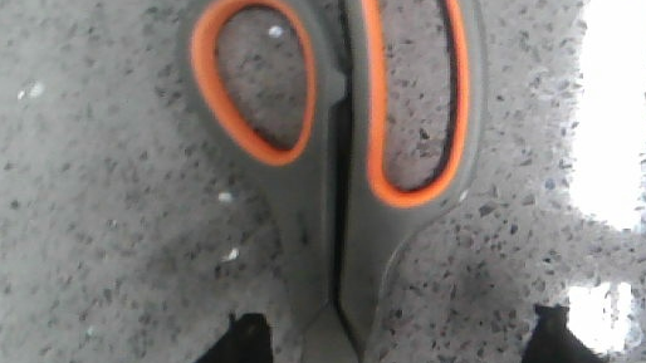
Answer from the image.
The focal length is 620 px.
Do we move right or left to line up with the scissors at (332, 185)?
left
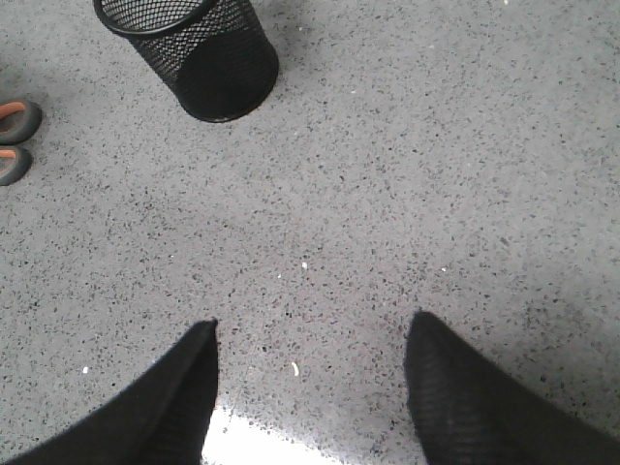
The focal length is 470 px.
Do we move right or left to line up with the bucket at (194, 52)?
left
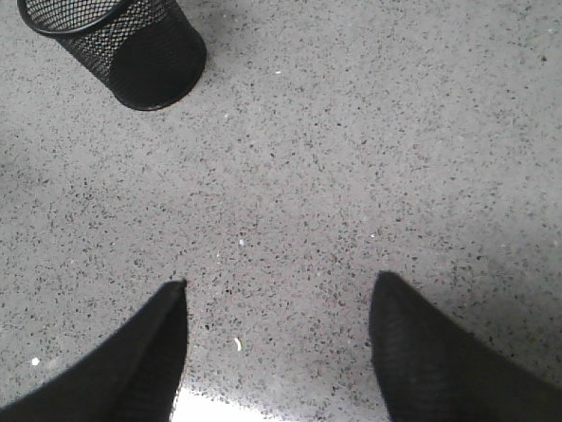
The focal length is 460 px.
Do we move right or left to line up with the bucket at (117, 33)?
left
